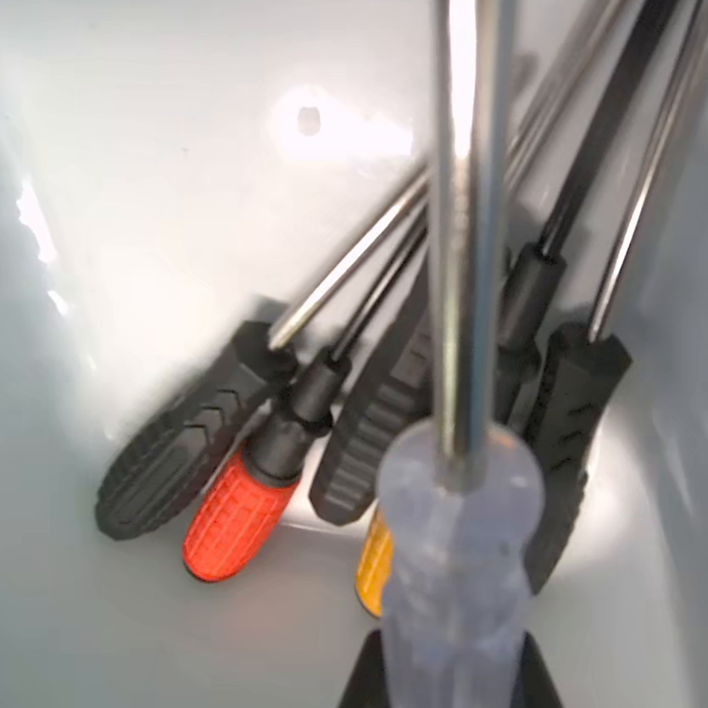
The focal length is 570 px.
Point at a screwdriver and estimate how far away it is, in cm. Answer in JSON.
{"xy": [250, 493], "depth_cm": 13.9}
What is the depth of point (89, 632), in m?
0.133
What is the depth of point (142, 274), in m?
0.135
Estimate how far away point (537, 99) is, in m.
0.107
